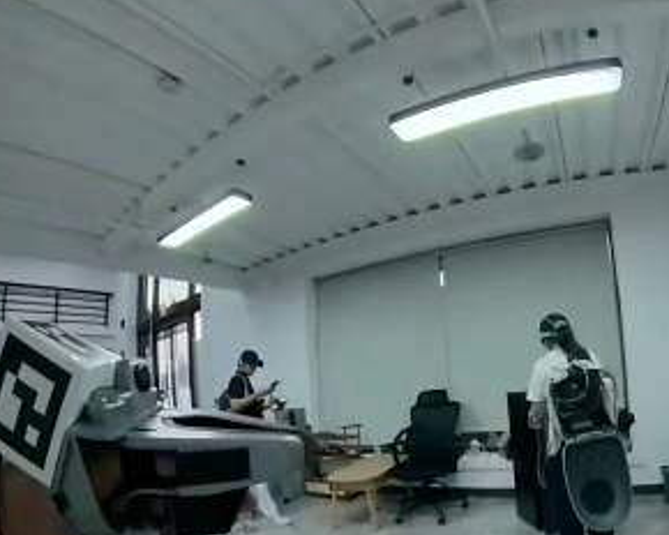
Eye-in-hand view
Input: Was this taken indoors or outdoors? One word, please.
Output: Indoors
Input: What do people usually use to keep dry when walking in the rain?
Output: An umbrella or raincoat
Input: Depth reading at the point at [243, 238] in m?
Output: 4.59 m
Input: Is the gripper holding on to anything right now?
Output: No, the gripper doesn't appear to be holding anything.
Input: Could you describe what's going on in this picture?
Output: Two people wearing dark caps are standing in a bright room with white walls, a ribbed ceiling and long ceiling lights. A black office chair and a low wooden table sit in front of large pale blinds. Part of a gripper with a black-and-white square marker fills the lower left.
